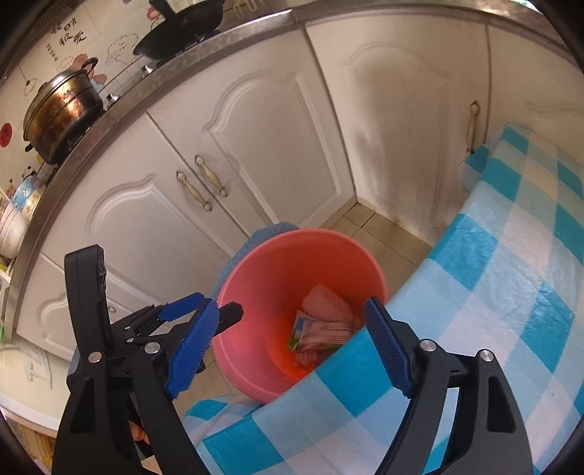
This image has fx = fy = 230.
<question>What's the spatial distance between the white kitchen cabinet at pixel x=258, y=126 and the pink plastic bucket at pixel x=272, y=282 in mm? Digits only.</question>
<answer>359</answer>
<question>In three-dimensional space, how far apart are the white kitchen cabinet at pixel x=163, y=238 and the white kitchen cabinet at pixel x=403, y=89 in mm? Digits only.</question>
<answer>631</answer>
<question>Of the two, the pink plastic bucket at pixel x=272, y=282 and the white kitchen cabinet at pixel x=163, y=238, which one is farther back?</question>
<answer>white kitchen cabinet</answer>
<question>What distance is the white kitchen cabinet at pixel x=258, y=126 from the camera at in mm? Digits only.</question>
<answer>474</answer>
